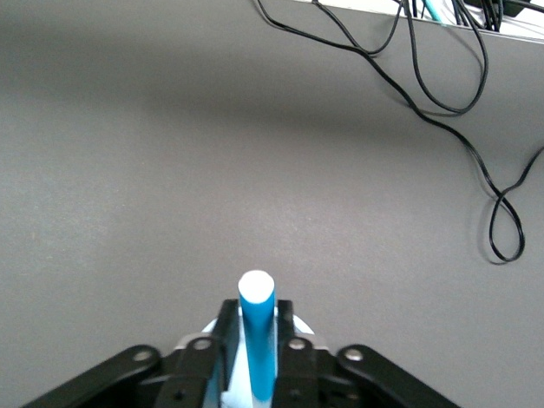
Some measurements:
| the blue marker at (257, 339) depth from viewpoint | 6.1 inches. |
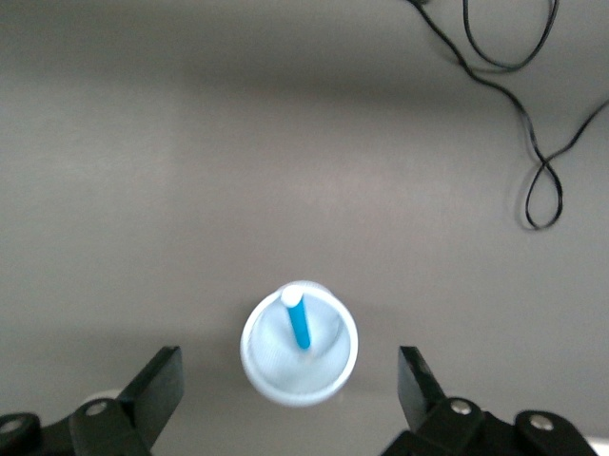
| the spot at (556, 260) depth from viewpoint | 15.6 inches. |
